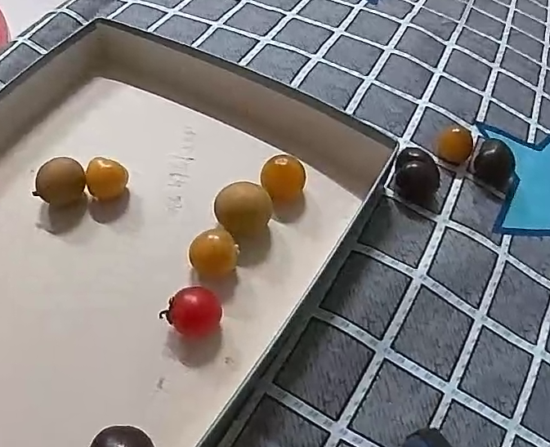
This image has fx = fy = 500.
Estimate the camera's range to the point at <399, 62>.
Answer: About 343 mm.
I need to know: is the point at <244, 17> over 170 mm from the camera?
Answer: Yes.
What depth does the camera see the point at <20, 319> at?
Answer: About 213 mm.
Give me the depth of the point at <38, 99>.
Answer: About 284 mm.
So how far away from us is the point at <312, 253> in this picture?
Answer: About 247 mm.
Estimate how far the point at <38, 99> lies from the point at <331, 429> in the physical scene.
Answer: About 253 mm.
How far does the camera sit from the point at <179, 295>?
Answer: About 209 mm.
